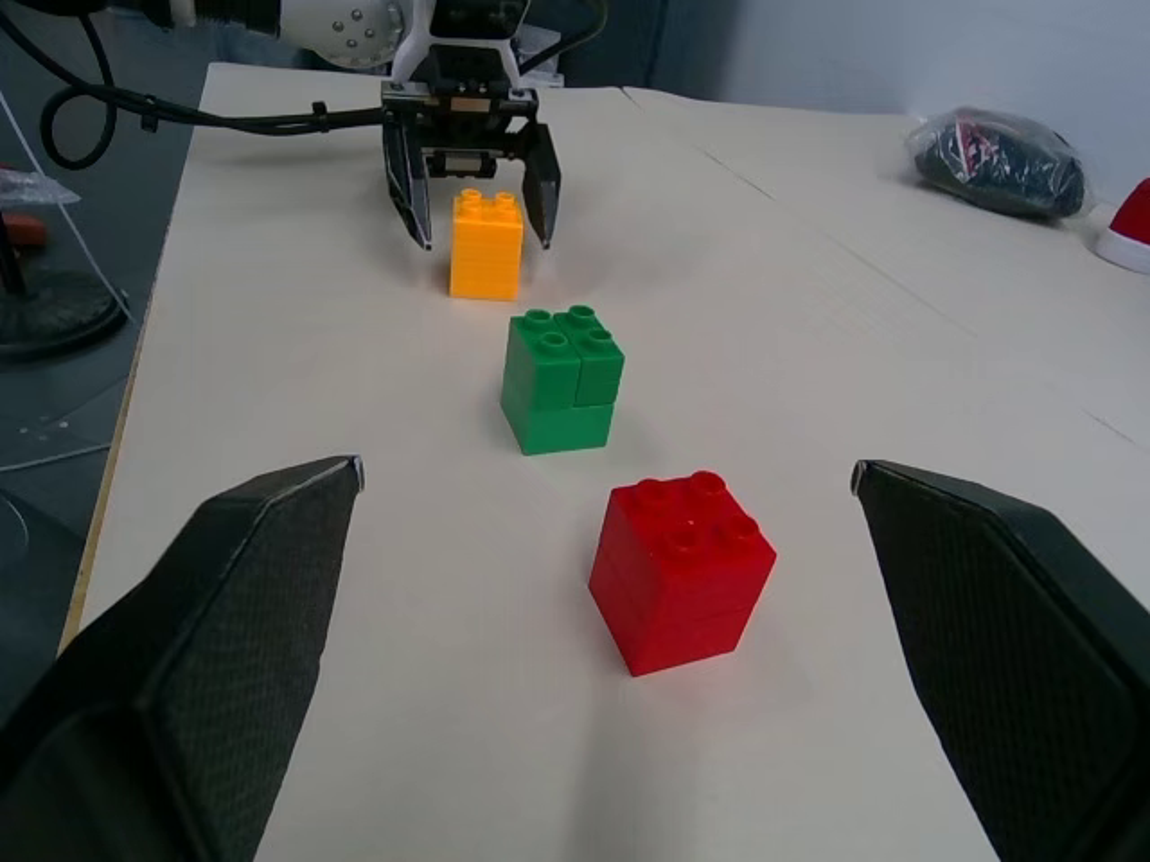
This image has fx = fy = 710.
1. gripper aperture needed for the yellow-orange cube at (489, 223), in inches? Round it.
1 inch
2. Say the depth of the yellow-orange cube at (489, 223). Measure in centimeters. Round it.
31 centimeters
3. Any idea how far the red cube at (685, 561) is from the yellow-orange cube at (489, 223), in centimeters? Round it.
20 centimeters
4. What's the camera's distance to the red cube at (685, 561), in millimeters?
162 millimeters
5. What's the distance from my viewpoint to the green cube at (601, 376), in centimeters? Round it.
23 centimeters
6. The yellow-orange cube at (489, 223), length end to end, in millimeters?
44 millimeters
